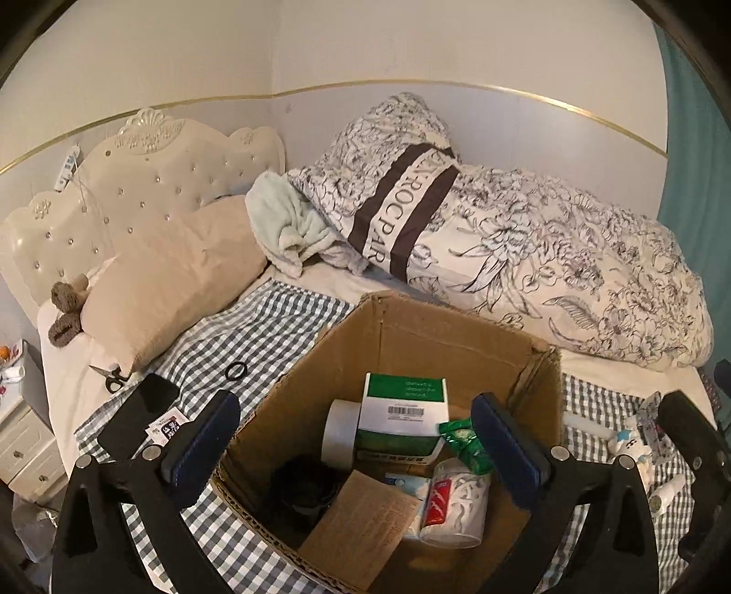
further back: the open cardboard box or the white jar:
The open cardboard box
